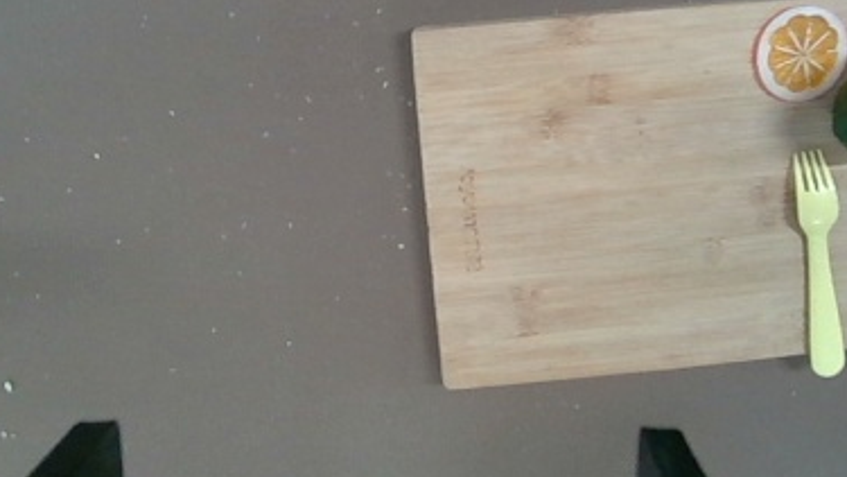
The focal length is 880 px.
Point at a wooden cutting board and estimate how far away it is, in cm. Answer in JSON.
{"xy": [622, 195], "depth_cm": 54.4}
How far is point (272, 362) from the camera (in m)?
0.58
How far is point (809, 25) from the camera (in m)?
0.52
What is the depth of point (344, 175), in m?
0.55
